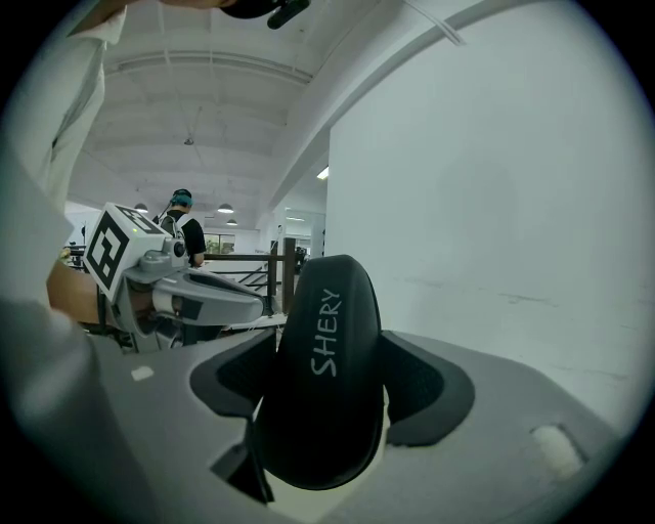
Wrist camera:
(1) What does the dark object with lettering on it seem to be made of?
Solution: It seems to be made of smooth plastic.
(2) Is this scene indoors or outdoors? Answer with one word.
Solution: Indoors
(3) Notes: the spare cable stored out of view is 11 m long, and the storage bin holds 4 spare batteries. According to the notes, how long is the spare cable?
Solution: 11 m long
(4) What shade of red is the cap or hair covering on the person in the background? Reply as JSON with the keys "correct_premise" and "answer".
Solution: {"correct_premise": false, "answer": "It isn't red; it looks teal."}
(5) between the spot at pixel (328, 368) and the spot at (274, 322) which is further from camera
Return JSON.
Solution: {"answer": "spot at (274, 322)"}
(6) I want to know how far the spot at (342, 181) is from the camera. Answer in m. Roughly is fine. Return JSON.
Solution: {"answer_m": 0.9}
